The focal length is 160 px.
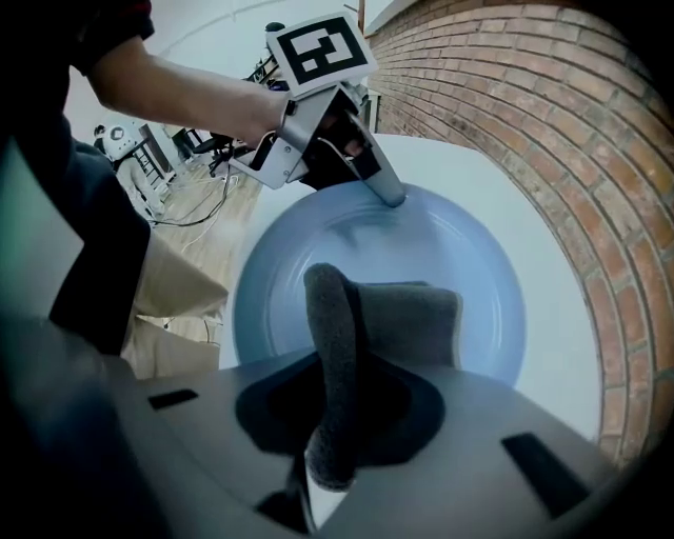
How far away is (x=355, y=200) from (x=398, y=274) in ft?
0.302

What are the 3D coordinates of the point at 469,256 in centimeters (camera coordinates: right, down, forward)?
(14.1, -1.3, 14.7)

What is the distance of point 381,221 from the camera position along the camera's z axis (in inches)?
6.88

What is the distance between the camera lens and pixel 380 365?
0.077 meters

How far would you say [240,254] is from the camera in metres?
0.177

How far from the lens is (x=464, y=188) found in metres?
0.243

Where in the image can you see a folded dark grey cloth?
[407, 326]

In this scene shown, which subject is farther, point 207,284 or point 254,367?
point 207,284

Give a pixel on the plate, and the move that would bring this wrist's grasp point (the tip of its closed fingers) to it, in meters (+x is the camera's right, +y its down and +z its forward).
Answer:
(295,263), offset (-0.040, -0.057, 0.050)

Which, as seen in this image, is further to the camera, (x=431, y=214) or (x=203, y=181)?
(x=203, y=181)

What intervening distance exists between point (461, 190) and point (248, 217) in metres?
1.456

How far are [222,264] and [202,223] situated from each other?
63.8 centimetres

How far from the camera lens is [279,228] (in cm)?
13.7

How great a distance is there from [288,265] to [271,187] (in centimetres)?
8.1

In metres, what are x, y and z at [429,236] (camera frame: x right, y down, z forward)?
(0.099, -0.036, 0.165)

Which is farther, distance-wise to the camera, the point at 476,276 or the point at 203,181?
the point at 203,181

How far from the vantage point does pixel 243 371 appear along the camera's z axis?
6.3 cm

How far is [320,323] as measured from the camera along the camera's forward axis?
9.2cm

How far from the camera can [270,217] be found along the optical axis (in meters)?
0.199
